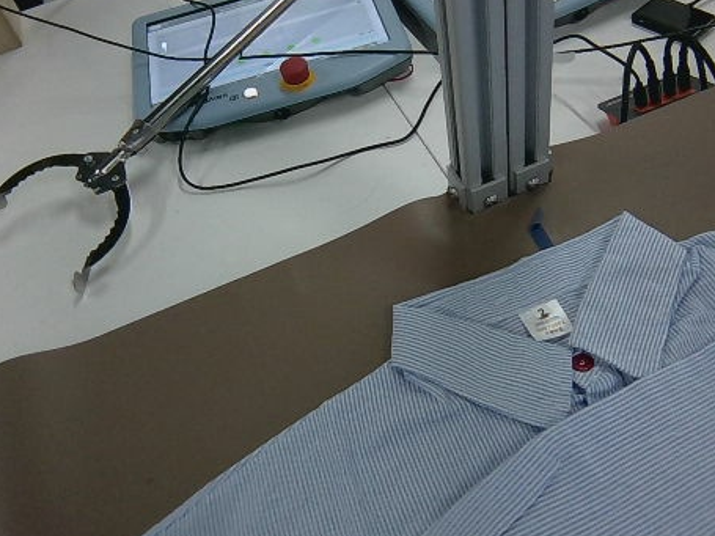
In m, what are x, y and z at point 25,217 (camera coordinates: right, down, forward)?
(-0.330, -0.050, 0.742)

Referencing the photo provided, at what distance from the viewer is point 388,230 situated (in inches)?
19.80

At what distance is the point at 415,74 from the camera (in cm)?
77.6

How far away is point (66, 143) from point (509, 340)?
22.85 inches

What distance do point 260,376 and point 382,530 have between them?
124mm

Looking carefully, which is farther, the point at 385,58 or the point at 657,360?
the point at 385,58

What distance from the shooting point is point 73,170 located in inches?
30.60

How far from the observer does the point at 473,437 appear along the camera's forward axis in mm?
401

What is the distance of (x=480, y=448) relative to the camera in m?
0.396

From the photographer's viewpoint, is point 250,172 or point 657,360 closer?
point 657,360

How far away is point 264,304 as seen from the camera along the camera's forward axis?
1.589 feet

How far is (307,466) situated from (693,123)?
0.364 meters

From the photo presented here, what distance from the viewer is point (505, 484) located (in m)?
0.380

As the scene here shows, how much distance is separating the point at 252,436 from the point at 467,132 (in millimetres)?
222

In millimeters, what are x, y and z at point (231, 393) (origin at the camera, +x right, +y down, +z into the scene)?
(-76, 76, 446)

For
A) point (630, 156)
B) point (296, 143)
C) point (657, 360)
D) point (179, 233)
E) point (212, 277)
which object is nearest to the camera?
point (657, 360)

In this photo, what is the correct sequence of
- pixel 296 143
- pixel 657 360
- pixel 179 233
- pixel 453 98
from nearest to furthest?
pixel 657 360 < pixel 453 98 < pixel 179 233 < pixel 296 143

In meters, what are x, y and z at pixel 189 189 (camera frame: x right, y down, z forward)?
(-0.166, -0.078, 0.727)

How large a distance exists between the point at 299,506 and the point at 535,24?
0.296 metres

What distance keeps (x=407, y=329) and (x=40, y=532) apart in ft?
0.772

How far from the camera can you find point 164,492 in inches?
16.34

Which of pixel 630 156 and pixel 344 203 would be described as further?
pixel 344 203

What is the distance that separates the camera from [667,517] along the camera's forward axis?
1.156ft
